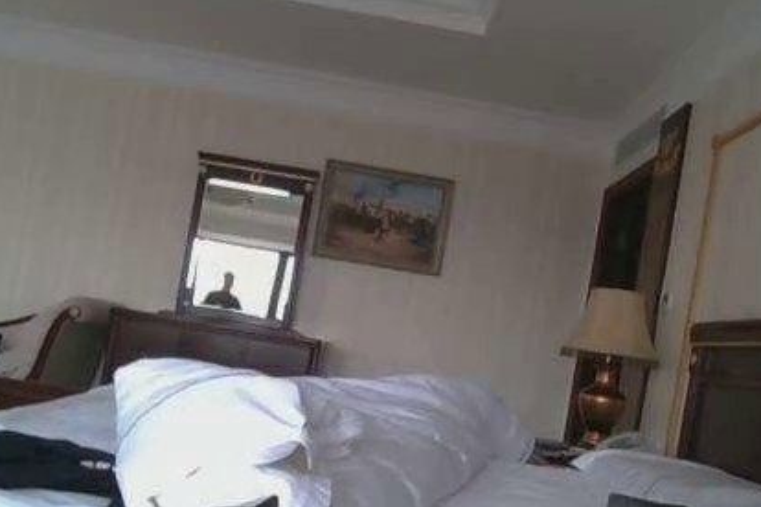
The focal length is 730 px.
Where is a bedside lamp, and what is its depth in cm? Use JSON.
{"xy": [613, 329], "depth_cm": 314.0}
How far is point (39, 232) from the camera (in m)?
4.390
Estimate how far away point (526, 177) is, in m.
4.531
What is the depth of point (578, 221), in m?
4.547
